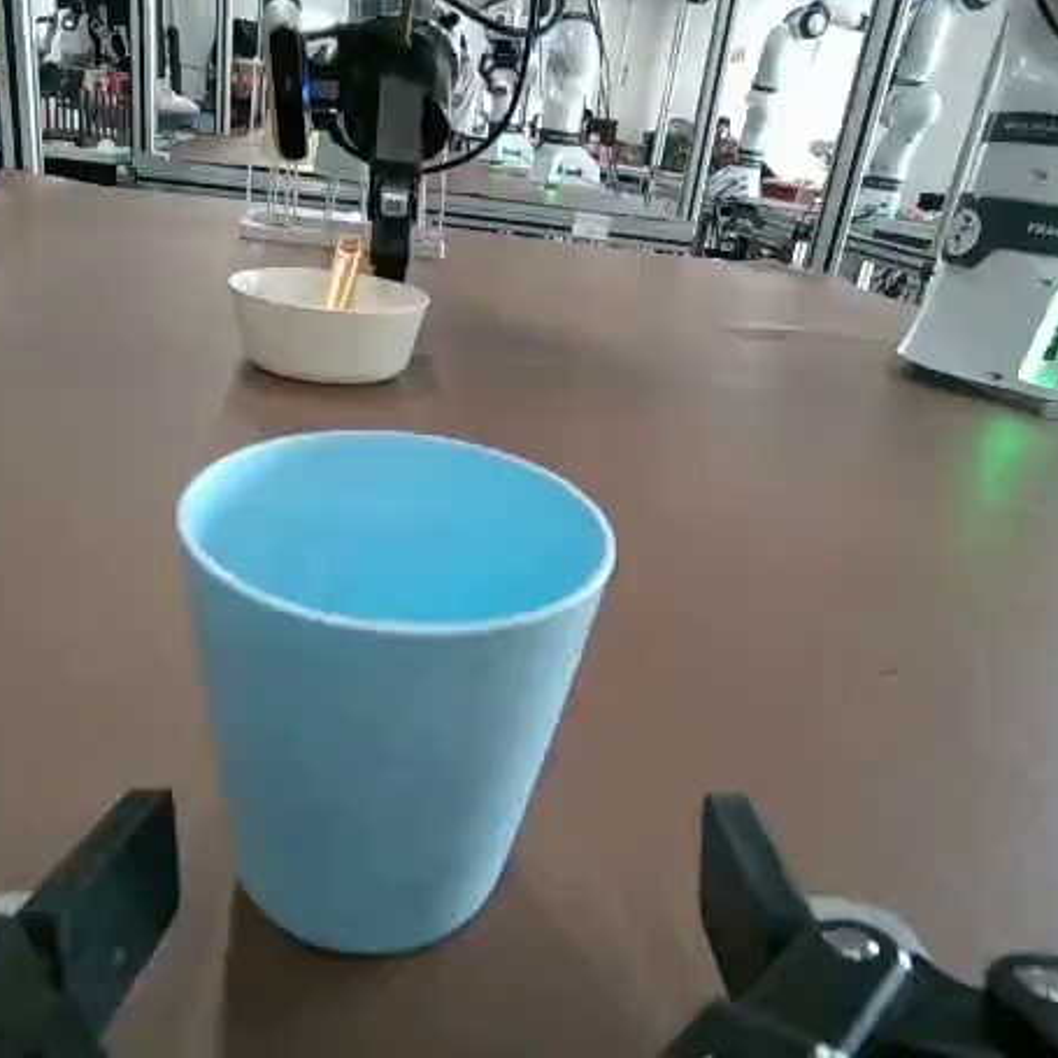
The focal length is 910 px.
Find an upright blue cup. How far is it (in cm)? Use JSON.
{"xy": [394, 682], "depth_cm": 13.2}
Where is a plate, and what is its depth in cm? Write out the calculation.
Pixel: (331, 324)
Edges: (238, 325), (419, 325)
Size in pixels = 419 − 238 = 181 px
Physical size ≈ 10.3 cm
Depth = focal length × physical size ÷ size in pixels = 910 × 10.3 ÷ 181 = 51.8 cm
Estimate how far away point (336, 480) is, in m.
0.188
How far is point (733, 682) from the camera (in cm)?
28.3
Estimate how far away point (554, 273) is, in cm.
104.4
